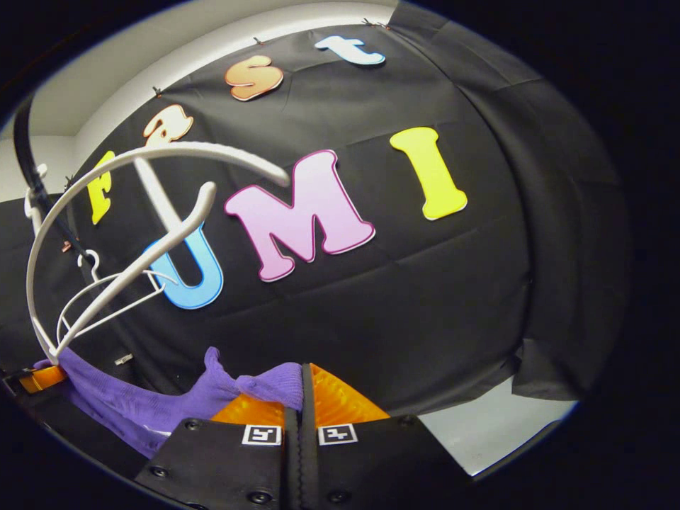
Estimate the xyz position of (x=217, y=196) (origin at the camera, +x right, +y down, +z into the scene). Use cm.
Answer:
(-33.7, -19.3, 55.5)

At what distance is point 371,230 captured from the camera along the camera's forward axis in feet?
1.84

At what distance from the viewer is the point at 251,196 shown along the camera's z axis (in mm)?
550

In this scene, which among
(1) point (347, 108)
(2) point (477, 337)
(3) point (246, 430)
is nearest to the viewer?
(3) point (246, 430)

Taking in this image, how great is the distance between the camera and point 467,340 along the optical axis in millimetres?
662

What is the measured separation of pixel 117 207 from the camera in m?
0.53

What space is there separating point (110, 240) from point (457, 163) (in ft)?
4.12

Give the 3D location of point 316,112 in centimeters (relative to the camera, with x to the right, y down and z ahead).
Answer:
(-4.4, -46.5, 53.1)

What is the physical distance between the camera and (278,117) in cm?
53.2

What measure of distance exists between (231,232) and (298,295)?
270 millimetres

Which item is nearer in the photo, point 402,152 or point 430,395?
point 402,152

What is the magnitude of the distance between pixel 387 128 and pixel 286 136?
28.0cm

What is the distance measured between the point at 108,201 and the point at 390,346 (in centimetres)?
122.0

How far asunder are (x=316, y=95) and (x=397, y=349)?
3.001ft

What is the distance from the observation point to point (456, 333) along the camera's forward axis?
0.65m

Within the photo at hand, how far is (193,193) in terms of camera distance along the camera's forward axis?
0.55 m

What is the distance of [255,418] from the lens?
0.236 feet

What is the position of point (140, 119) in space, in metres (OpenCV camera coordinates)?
(-0.773, -0.671, 0.485)

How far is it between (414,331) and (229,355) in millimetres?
614

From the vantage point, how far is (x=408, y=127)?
1.724 ft

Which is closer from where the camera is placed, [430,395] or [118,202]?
[118,202]

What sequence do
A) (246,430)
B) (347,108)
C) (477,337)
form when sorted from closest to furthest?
1. (246,430)
2. (347,108)
3. (477,337)
